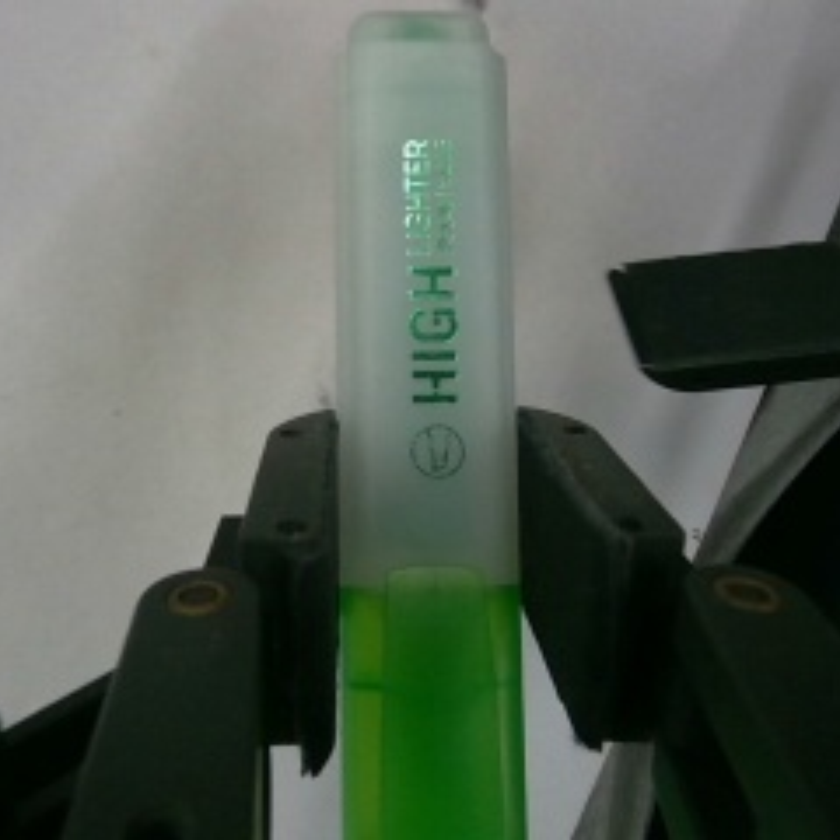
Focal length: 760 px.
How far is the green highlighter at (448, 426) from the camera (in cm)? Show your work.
Real size ≈ 2.0 cm
Opposite edges: (342, 428), (513, 425)
Size in pixels = sqrt((513 - 342)^2 + (428 - 425)^2) = 171 px
Distance from the camera = focal length * real size / size in pixels = 760 * 2.0 / 171 = 8.9 cm
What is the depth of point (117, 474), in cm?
17.3
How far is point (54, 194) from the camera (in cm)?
18.1
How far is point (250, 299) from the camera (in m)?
0.187
